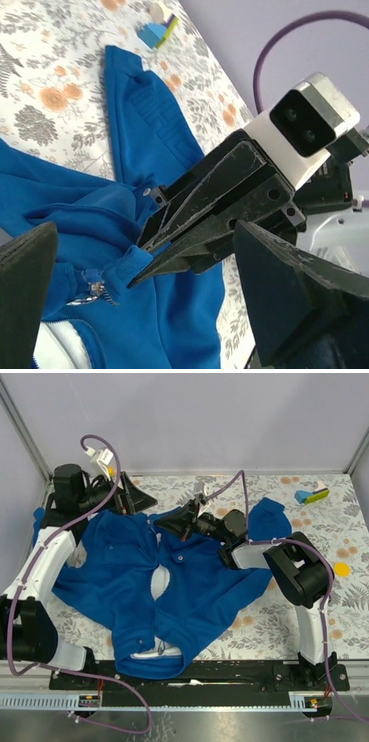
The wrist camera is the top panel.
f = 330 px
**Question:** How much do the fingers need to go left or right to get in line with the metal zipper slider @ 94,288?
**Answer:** Seen from the wrist camera, the metal zipper slider @ 94,288 is offset from the fingertips by 3.1 centimeters to the left.

